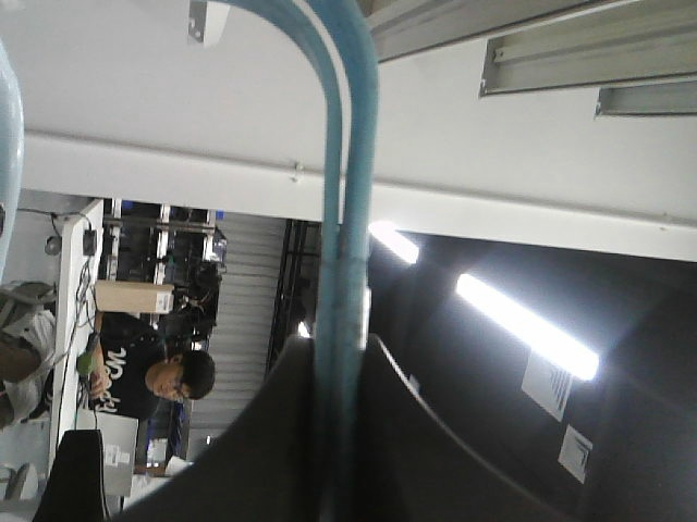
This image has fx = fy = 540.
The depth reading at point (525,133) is 134 centimetres.
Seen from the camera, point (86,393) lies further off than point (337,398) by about 170 centimetres.
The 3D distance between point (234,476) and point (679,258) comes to 191 centimetres.
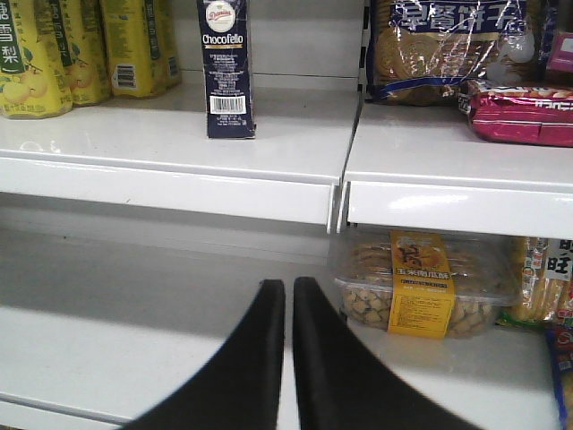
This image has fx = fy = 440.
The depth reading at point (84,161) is 36 centimetres.
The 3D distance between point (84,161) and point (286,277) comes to 43 centimetres.
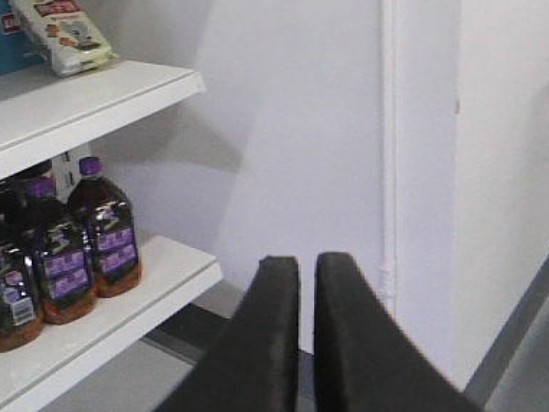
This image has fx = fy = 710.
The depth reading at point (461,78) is 98 centimetres.
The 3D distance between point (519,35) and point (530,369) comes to 68 centimetres.
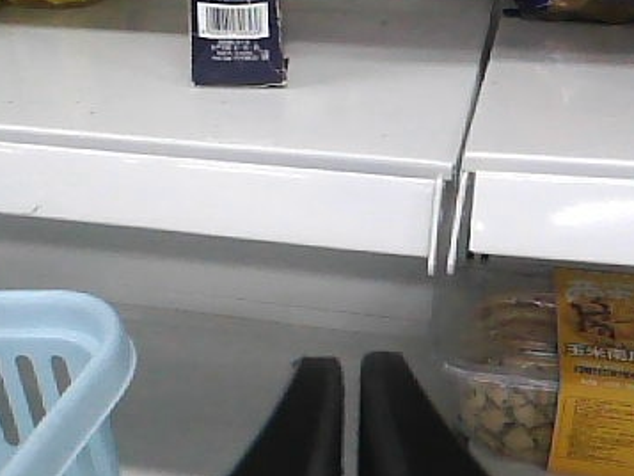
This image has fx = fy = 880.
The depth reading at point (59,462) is 29 centimetres.
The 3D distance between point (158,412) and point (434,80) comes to 38 centimetres.
